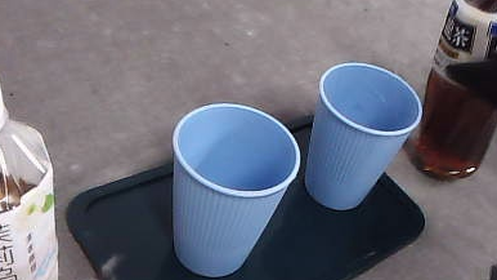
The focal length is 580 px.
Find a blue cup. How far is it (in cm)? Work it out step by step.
Position in the image: (367, 111)
Edges: (352, 207), (376, 65)
Size in the image = √((376 − 352)² + (207 − 65)²) = 144 px
Actual size ≈ 12.2 cm
Depth = focal length × actual size / size in the image = 580 × 12.2 / 144 = 49.1 cm
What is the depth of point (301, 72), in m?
0.646
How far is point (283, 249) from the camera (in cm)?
46.5
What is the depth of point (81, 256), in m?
0.420
